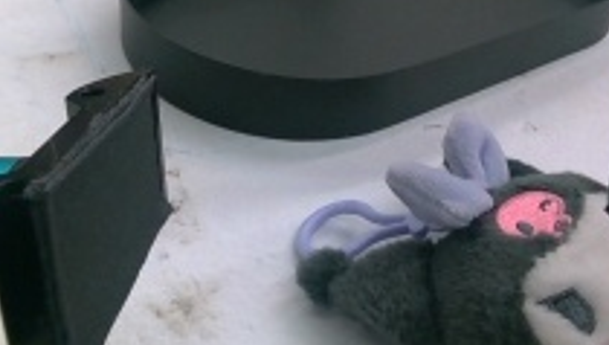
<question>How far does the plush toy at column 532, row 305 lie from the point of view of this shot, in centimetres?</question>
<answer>It's 14.8 centimetres away.</answer>
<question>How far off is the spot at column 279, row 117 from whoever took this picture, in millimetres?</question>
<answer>The spot at column 279, row 117 sits about 239 millimetres away.</answer>
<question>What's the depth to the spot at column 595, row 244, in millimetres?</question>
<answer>About 155 millimetres from the camera.</answer>
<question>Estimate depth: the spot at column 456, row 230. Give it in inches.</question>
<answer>It's about 6.7 inches away.</answer>
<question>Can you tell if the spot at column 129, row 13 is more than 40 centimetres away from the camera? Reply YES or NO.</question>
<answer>NO</answer>
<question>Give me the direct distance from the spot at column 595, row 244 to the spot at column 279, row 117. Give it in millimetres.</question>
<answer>Roughly 123 millimetres.</answer>
